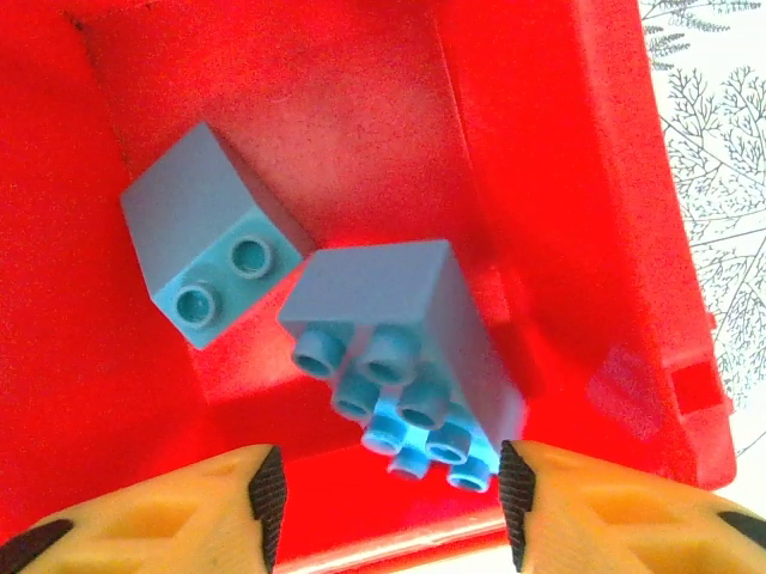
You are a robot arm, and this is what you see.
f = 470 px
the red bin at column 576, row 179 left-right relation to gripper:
right
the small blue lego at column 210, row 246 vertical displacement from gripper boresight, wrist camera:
up 3.7 cm
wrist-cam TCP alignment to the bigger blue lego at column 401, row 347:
right 0.2 cm, up 2.5 cm
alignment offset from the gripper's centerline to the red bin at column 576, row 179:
right 3.0 cm, up 5.5 cm
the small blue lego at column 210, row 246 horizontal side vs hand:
left
